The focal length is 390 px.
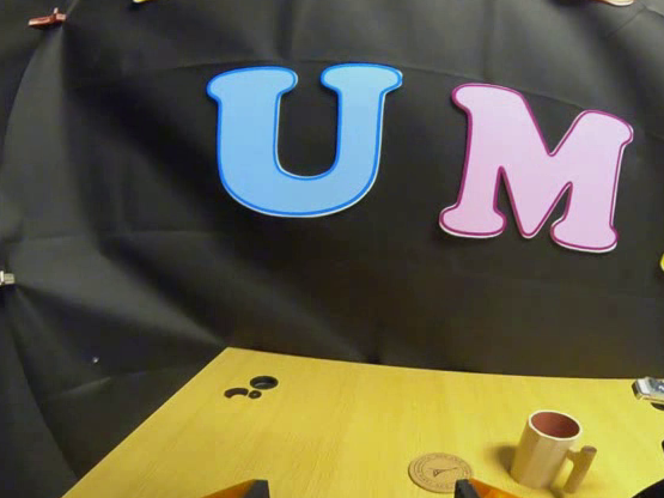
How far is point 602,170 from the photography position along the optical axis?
0.579m

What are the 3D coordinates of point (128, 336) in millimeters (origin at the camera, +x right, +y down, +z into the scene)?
(-438, 191, 715)

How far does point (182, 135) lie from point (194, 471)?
631mm

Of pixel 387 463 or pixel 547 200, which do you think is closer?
pixel 387 463

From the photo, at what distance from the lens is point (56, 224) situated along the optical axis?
0.637 meters

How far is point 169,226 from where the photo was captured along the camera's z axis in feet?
2.319

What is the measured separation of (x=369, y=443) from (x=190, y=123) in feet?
2.268

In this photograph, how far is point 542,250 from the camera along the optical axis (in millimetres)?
636

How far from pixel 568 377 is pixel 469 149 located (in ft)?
1.958

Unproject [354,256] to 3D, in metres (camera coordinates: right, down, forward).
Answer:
(0.041, 0.015, 0.691)

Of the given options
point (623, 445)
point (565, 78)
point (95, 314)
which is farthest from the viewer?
point (95, 314)

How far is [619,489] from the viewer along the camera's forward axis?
31.6cm

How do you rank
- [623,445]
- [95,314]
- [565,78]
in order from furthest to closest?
1. [95,314]
2. [565,78]
3. [623,445]

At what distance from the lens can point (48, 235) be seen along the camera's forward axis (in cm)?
62.6

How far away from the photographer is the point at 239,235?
703 mm

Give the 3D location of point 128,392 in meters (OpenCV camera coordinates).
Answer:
(-0.459, 0.331, 0.704)

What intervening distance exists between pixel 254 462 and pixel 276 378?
0.257 m

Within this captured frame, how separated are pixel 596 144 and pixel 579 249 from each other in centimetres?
23.7

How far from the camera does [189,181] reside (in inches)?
26.74

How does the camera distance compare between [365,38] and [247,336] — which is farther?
[247,336]

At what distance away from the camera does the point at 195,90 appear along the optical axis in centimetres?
62.9

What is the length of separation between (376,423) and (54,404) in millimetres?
673
